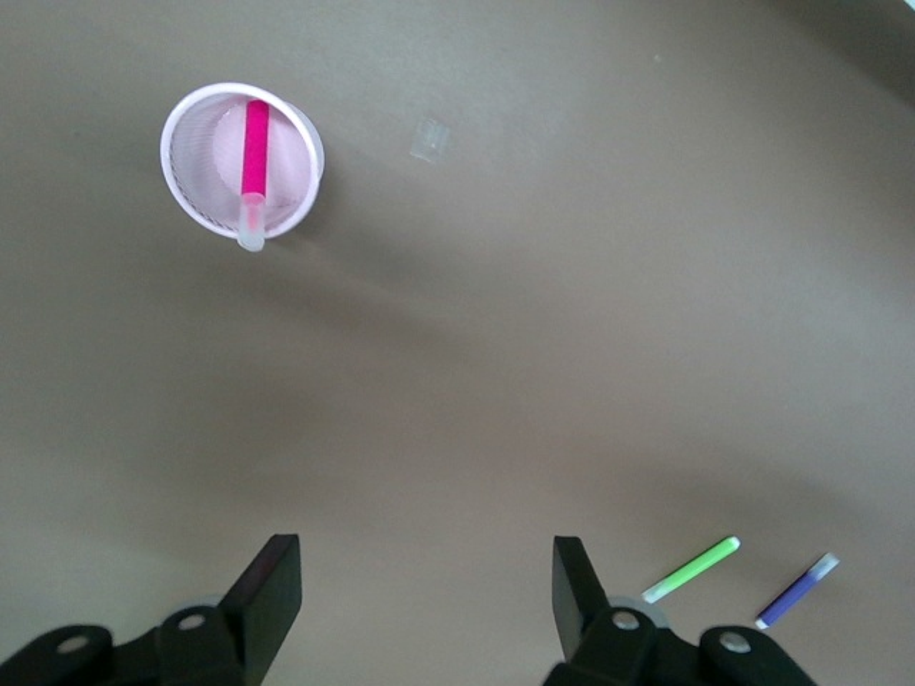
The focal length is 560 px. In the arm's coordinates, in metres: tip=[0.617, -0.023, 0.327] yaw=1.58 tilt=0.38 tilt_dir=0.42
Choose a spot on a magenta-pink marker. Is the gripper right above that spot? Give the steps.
Magenta-pink marker: at (252, 236)
Going straight down, the gripper lands at: (384, 259)
Gap right in the picture ≈ -0.082 m
Gap up in the picture ≈ 0.048 m
Picture right, in the arm's axes = (cos(yaw), sin(yaw)) = (cos(1.58), sin(1.58)) = (-0.009, 1.000)
Picture up, in the arm's axes = (-sin(yaw), cos(yaw)) = (-1.000, -0.009)
Move = gap right · picture right + gap up · picture up = -0.082 · (-0.009, 1.000) + 0.048 · (-1.000, -0.009) = (-0.047, -0.082) m
Target = tip + move = (0.617, -0.023) + (-0.047, -0.082) = (0.570, -0.105) m
Length of the move = √((-0.047)² + (-0.082)²) = 0.095 m
Lined up (within 0.02 m)? 0.095 ≥ 0.02, so no
